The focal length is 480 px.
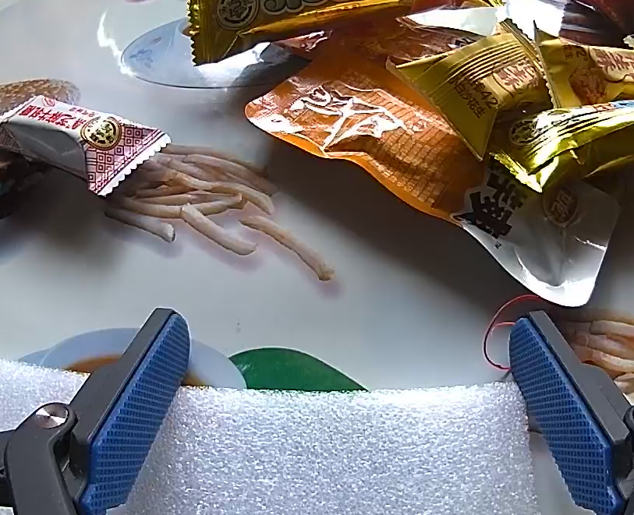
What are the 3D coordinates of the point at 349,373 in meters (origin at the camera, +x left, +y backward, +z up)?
(-0.008, -0.119, -0.030)

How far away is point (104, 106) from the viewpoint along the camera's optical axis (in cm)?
17.3

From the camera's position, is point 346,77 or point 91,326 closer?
point 91,326

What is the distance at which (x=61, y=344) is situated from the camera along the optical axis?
0.124m

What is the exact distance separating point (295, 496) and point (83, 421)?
0.050 metres

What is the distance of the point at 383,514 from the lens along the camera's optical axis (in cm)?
9.6

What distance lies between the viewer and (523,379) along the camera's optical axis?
106 mm

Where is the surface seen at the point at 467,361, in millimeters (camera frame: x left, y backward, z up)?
(-38, -118, -28)

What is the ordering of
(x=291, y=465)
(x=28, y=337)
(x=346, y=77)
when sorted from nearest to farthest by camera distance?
(x=291, y=465) → (x=28, y=337) → (x=346, y=77)

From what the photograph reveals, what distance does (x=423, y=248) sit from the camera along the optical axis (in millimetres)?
136

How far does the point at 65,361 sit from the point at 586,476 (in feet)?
0.423

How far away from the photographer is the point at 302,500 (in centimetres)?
9.9

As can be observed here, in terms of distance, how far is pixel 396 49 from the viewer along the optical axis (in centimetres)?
17.2

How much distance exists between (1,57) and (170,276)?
182mm

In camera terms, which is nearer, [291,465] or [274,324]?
[291,465]

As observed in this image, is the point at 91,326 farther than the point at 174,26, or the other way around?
the point at 174,26

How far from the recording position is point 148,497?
9.9 centimetres

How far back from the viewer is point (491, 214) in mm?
131

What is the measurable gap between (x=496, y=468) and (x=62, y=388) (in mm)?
112

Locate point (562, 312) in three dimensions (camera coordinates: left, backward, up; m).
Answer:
(-0.069, -0.123, -0.017)

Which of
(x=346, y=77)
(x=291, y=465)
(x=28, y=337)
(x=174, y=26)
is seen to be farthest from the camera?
(x=174, y=26)

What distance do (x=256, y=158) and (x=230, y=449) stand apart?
9.3cm

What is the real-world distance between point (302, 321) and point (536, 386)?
6.1 cm
